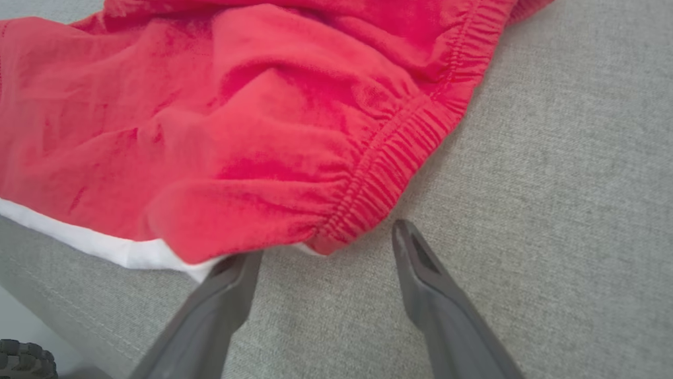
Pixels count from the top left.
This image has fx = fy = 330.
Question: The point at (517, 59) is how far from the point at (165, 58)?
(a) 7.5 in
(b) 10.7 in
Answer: (a)

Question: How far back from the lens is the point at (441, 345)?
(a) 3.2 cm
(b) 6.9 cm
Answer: (b)

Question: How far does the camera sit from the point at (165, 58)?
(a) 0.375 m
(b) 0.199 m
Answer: (b)

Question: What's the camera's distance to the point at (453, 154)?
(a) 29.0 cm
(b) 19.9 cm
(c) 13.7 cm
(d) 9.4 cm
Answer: (c)

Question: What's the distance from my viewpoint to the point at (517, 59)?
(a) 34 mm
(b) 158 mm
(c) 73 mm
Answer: (b)

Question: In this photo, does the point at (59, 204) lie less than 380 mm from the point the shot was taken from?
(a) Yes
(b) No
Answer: (a)

